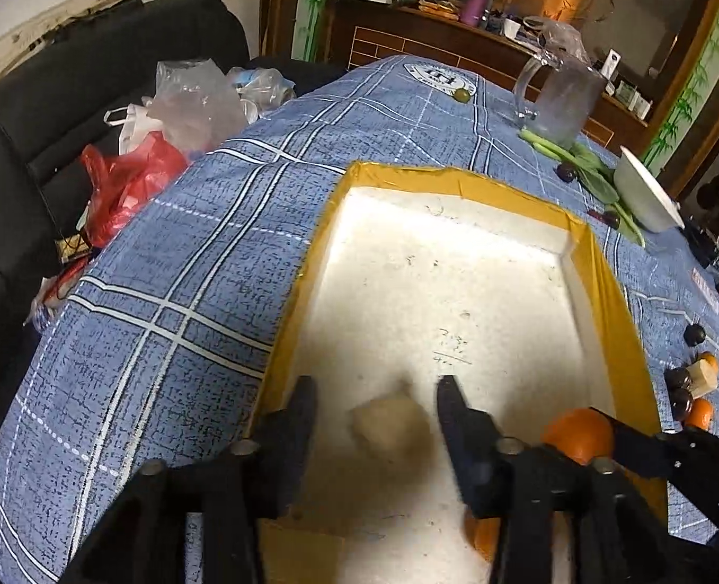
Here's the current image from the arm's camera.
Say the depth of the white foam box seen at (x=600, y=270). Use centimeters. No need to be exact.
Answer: Estimated at 18 centimeters.
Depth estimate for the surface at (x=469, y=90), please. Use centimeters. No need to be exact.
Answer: 44 centimeters, roughly.
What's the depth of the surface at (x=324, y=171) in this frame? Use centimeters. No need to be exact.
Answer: Somewhere near 23 centimeters.
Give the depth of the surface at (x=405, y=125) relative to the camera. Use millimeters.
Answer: The depth is 301 millimeters.
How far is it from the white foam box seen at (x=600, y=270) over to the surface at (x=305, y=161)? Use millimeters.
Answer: About 229 millimeters apart.
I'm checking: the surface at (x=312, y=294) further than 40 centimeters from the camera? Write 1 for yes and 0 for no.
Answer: 0
